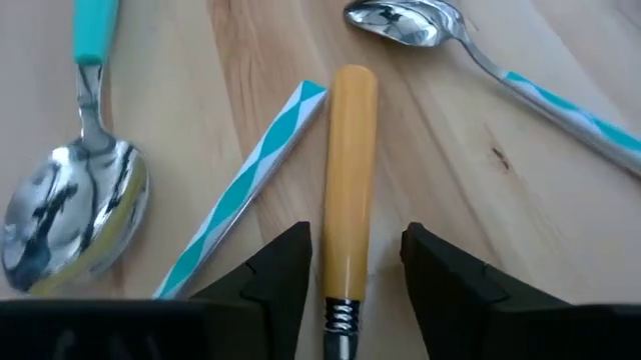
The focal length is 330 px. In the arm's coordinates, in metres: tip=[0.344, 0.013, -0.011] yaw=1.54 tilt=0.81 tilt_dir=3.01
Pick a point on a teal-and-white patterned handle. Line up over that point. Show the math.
Teal-and-white patterned handle: pixel (290, 123)
Spot straight below the gripper: (355, 237)
Offset right in the image ≈ -0.024 m
Offset up in the image ≈ 0.038 m
Image right, in the arm's axes = (cos(yaw), sin(yaw)) = (cos(1.54), sin(1.54)) = (0.031, 1.000)
Image up, in the arm's axes = (-sin(yaw), cos(yaw)) = (-1.000, 0.031)
Move = offset right × image right + offset up × image up = -0.024 × (0.031, 1.000) + 0.038 × (-1.000, 0.031) = (-0.039, -0.023) m
Goal = tip + move = (0.344, 0.013) + (-0.039, -0.023) = (0.305, -0.010) m
Distance to move = √((-0.039)² + (-0.023)²) = 0.045 m
Lined up before the move (within 0.02 m)? 0.045 ≥ 0.02, so no
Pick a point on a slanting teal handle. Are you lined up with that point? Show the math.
Slanting teal handle: pixel (87, 18)
Spot straight below the gripper: (355, 237)
Offset right in the image ≈ -0.102 m
Offset up in the image ≈ 0.078 m
Image right, in the arm's axes = (cos(yaw), sin(yaw)) = (cos(1.54), sin(1.54)) = (0.031, 1.000)
Image up, in the arm's axes = (-sin(yaw), cos(yaw)) = (-1.000, 0.031)
Move = offset right × image right + offset up × image up = -0.102 × (0.031, 1.000) + 0.078 × (-1.000, 0.031) = (-0.081, -0.100) m
Goal = tip + move = (0.344, 0.013) + (-0.081, -0.100) = (0.263, -0.087) m
Distance to move = √((-0.081)² + (-0.100)²) = 0.129 m
Lined up (within 0.02 m)? 0.129 ≥ 0.02, so no
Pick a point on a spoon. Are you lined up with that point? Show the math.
Spoon: pixel (419, 23)
Spot straight below the gripper: (355, 237)
Offset right in the image ≈ 0.026 m
Offset up in the image ≈ 0.088 m
Image right, in the arm's axes = (cos(yaw), sin(yaw)) = (cos(1.54), sin(1.54)) = (0.031, 1.000)
Image up, in the arm's axes = (-sin(yaw), cos(yaw)) = (-1.000, 0.031)
Move = offset right × image right + offset up × image up = 0.026 × (0.031, 1.000) + 0.088 × (-1.000, 0.031) = (-0.087, 0.029) m
Goal = tip + move = (0.344, 0.013) + (-0.087, 0.029) = (0.257, 0.042) m
Distance to move = √((-0.087)² + 0.029²) = 0.092 m
Lined up (within 0.02 m)? 0.092 ≥ 0.02, so no
